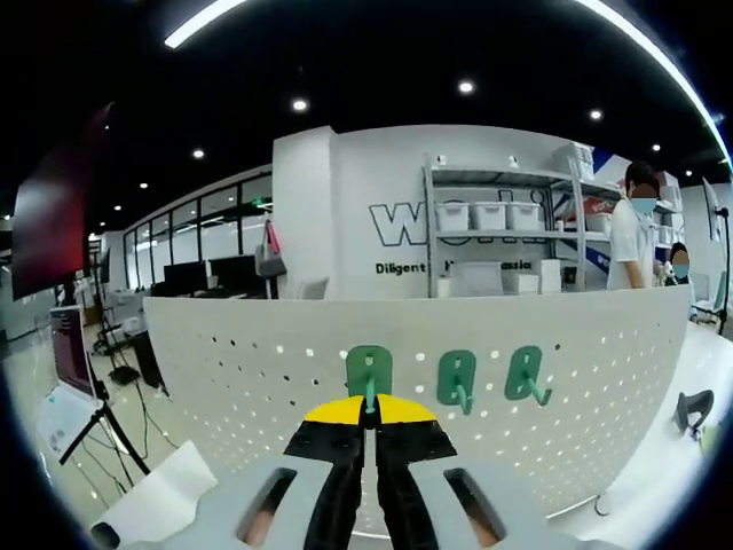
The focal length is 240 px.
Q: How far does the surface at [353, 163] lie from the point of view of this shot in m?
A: I'd estimate 2.50 m.
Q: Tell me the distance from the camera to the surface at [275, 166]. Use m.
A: Roughly 2.37 m.
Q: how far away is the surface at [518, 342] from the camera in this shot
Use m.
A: Approximately 0.14 m.
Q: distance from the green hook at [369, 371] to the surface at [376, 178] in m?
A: That's roughly 2.62 m.
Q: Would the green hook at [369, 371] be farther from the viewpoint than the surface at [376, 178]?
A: No
